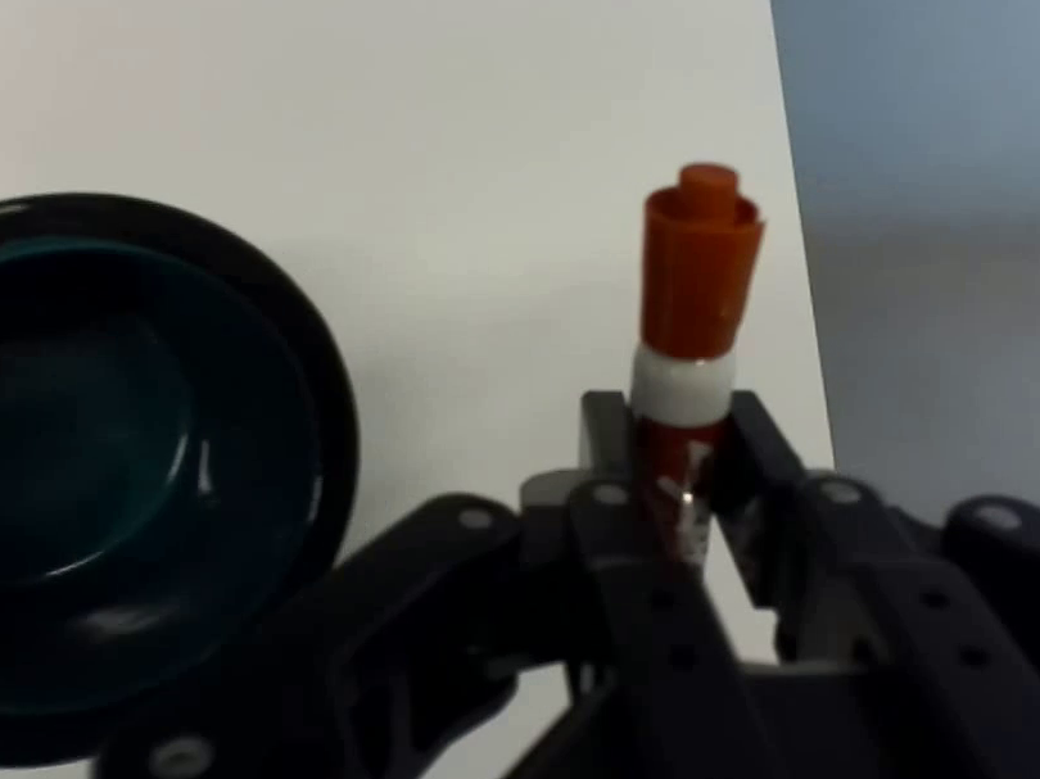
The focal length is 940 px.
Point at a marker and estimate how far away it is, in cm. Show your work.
Location: (701, 241)
Edge pixels: (636, 353), (734, 371)
Apparent size = √((734 − 636)² + (371 − 353)²) = 100 px
Physical size ≈ 1.6 cm
Depth = focal length × physical size / apparent size = 940 × 1.6 / 100 = 15.0 cm
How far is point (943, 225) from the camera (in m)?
0.866
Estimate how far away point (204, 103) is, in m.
0.269
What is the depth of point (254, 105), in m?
0.277
